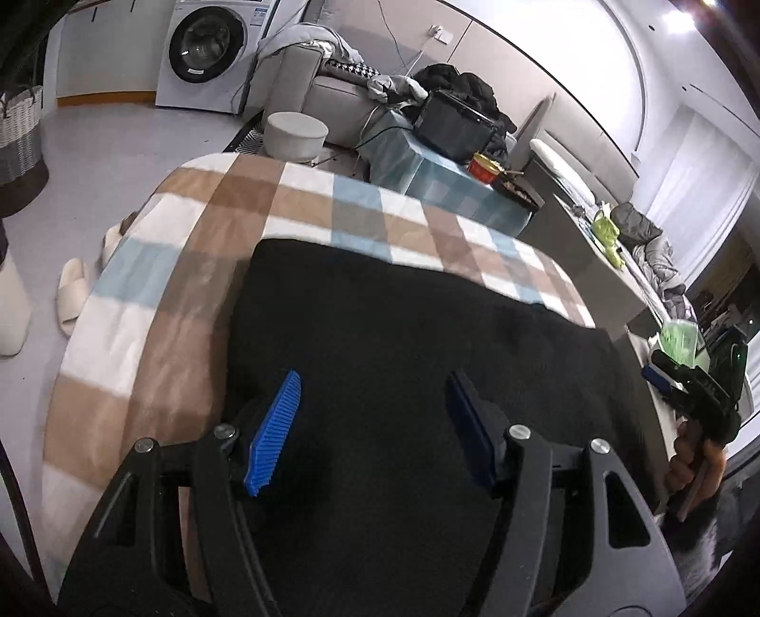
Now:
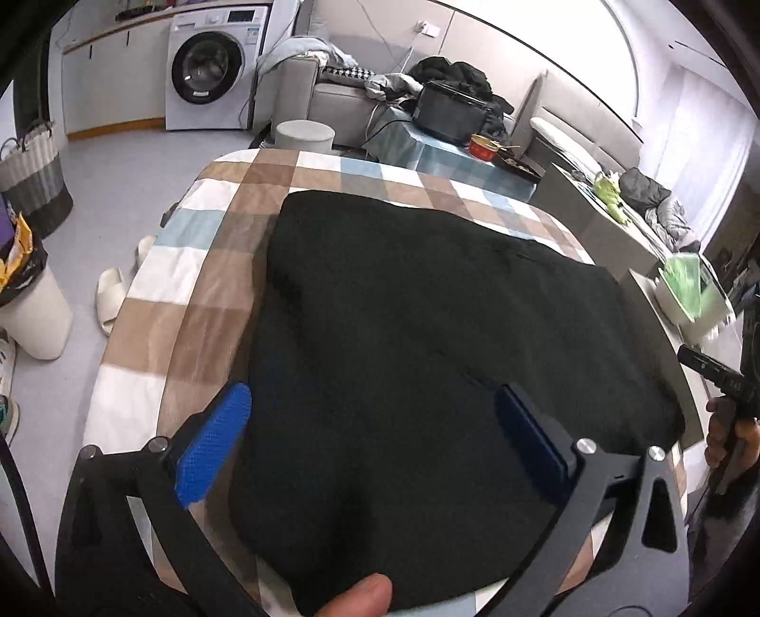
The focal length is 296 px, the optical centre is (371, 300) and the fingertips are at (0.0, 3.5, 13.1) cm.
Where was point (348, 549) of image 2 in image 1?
out of view
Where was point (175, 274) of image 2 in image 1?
[114, 345]
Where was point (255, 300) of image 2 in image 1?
[215, 402]
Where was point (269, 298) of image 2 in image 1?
[229, 403]
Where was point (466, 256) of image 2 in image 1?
[472, 329]
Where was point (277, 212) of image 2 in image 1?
[247, 258]
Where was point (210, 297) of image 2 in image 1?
[158, 388]
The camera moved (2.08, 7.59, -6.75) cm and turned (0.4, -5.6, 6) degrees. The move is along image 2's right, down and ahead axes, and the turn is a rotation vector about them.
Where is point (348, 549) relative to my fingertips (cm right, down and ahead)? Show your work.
In image 1: out of view, so can't triangulate
Estimated depth ~ 12.2 cm
Right of the camera ~ -1.3 cm
Down from the camera ~ 14.1 cm
From the fingertips = (right, down, depth) - fingertips = (-1.3, 14.1, 12.2) - (0.0, 3.5, 13.1) = (-1.3, 10.6, -0.9) cm
Between the fingers? no
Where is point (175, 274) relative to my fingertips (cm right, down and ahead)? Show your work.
In image 1: (114, 345)
Lens distortion: too large to triangulate
Estimated depth ~ 22.4 cm
Right of the camera ~ -17.8 cm
Down from the camera ~ -2.4 cm
From the fingertips = (right, down, depth) - fingertips = (-17.8, -2.4, 22.4) - (0.0, 3.5, 13.1) = (-17.8, -5.9, 9.3) cm
Between the fingers? no
